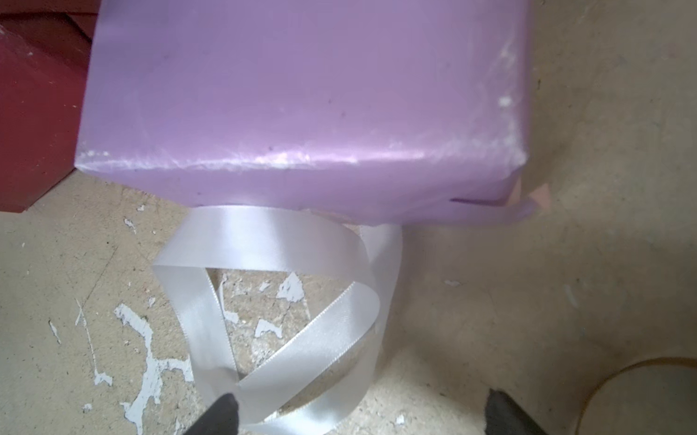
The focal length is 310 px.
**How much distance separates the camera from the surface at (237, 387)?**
15.6 cm

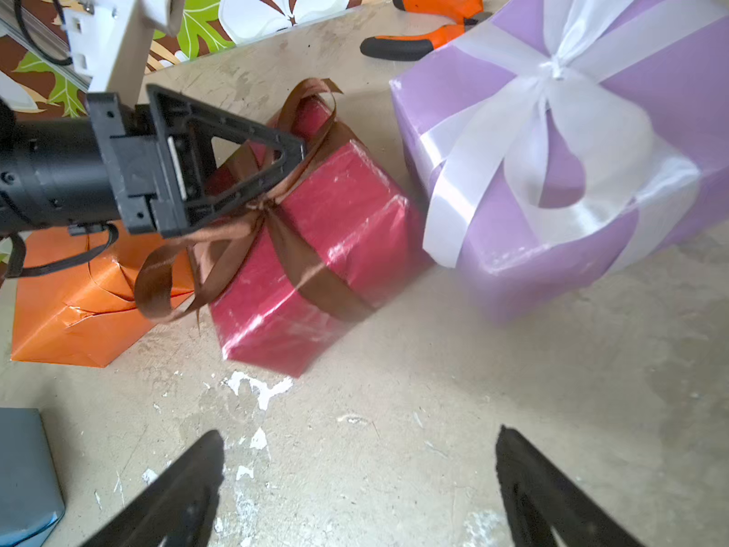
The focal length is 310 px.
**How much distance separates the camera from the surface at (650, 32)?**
13.1 cm

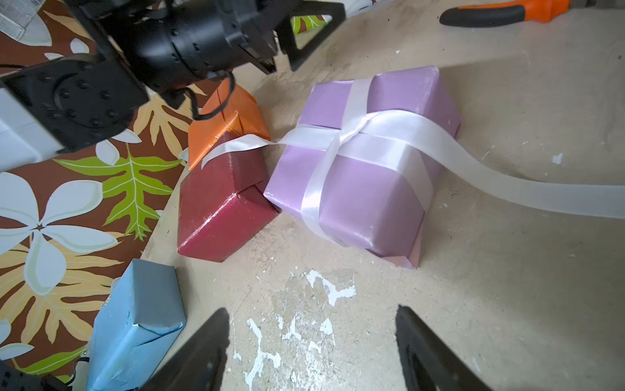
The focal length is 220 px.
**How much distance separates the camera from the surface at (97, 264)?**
56.3 cm

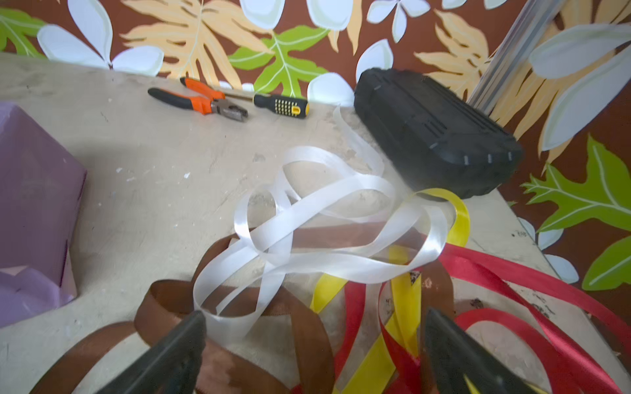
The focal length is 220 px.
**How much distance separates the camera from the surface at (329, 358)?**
13.1 cm

